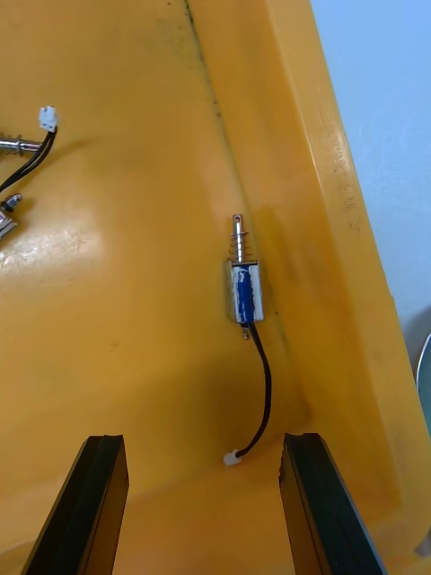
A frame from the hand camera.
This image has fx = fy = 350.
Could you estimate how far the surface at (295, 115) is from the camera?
4.6 inches
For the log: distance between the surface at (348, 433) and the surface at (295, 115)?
5.1 inches
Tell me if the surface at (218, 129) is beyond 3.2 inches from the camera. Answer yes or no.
yes
